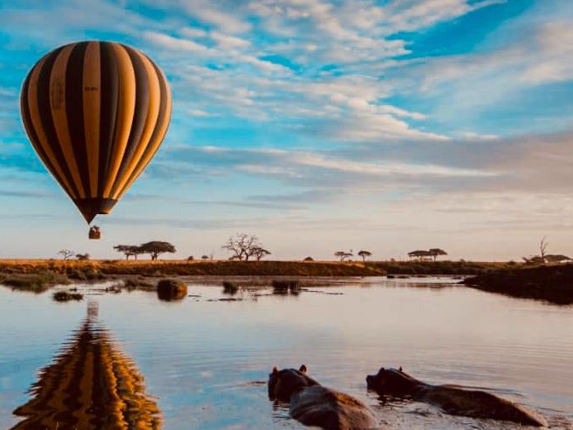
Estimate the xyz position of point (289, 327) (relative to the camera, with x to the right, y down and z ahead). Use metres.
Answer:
(0.12, 4.59, 27.27)

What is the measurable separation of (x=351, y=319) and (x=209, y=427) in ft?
65.4

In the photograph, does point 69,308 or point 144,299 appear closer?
point 69,308

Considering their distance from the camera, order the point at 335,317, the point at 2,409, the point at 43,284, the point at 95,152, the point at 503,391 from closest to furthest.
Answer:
the point at 2,409
the point at 503,391
the point at 95,152
the point at 335,317
the point at 43,284

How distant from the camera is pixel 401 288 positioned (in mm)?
59873

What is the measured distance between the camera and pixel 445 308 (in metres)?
37.2

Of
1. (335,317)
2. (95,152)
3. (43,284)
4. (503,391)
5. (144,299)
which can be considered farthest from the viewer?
(43,284)

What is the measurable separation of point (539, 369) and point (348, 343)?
7.04m

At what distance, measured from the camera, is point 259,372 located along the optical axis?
17.0m

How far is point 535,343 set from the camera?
73.9 feet

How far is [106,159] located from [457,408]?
16.1 metres

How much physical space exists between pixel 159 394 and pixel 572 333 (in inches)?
696

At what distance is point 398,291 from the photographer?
55.2 m

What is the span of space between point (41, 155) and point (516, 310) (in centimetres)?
2525

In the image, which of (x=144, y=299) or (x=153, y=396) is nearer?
(x=153, y=396)

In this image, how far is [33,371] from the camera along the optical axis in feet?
53.9

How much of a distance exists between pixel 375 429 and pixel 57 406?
19.6 feet

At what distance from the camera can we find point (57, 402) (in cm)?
1293

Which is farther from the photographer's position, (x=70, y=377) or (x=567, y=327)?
(x=567, y=327)

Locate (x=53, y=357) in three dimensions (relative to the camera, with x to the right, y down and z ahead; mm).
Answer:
(-6562, 3996, 18705)

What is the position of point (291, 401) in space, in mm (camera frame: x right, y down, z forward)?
(91, 3634, 12952)

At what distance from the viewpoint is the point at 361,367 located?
1816cm

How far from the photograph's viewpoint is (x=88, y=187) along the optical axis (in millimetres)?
24206
